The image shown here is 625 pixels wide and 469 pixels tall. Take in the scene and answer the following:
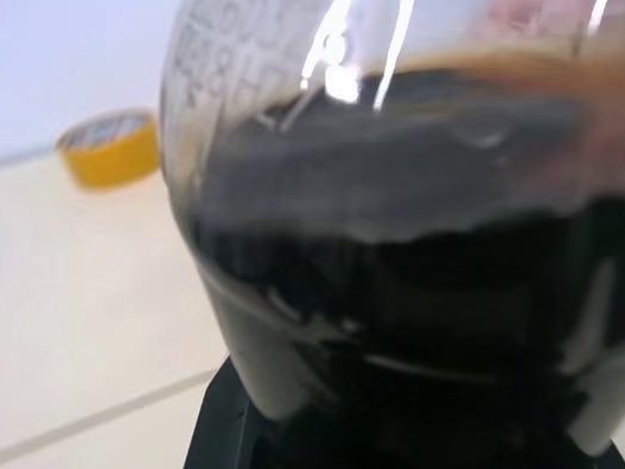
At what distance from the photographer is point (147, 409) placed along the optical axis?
0.700 feet

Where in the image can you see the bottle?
[428,251]

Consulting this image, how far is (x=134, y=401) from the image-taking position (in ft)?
0.72

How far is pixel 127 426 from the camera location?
0.21 m

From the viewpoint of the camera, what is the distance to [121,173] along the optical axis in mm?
394

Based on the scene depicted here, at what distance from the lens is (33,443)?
208 millimetres

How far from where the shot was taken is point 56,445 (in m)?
0.21

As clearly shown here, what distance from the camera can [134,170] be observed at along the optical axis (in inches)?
15.48

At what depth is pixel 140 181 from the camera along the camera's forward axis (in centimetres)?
40.8
